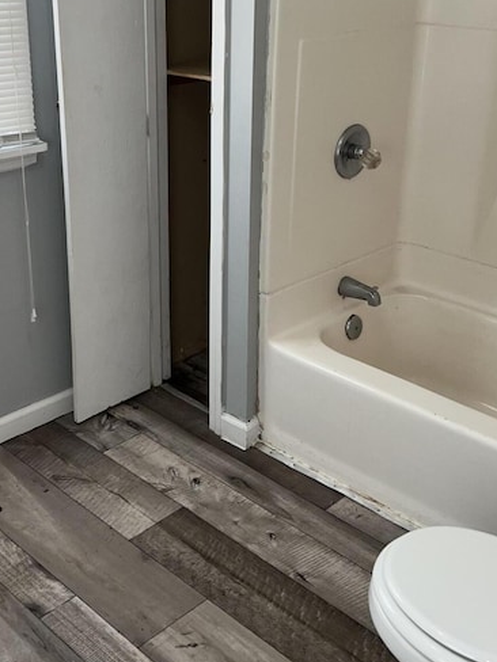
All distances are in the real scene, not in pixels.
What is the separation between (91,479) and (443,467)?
1.01m

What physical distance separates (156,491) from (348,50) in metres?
1.40

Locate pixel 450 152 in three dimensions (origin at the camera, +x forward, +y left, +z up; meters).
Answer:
(2.82, -0.66, 0.58)

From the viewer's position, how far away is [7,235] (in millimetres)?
2520

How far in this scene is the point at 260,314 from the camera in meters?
2.62

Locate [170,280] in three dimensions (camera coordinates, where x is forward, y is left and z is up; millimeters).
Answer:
(3148, 285, 186)

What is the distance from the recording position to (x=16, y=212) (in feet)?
8.27

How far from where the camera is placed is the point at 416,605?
1.69m

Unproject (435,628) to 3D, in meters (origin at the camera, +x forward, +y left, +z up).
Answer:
(1.65, -0.33, -0.53)

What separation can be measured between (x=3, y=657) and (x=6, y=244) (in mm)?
1125

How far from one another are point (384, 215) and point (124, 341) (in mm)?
972

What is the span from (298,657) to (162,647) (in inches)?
12.1

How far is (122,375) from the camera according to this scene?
293 cm

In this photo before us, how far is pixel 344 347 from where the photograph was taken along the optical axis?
2802 mm

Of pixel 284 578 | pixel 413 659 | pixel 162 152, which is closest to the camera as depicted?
pixel 413 659

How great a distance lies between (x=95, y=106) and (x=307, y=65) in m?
0.63

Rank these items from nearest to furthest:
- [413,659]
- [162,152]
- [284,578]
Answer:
[413,659], [284,578], [162,152]

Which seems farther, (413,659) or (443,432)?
(443,432)

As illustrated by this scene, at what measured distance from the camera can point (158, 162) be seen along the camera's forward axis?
2750 millimetres

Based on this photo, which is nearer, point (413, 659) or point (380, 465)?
point (413, 659)

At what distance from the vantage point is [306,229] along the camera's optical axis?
262 centimetres

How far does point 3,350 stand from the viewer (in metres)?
2.65
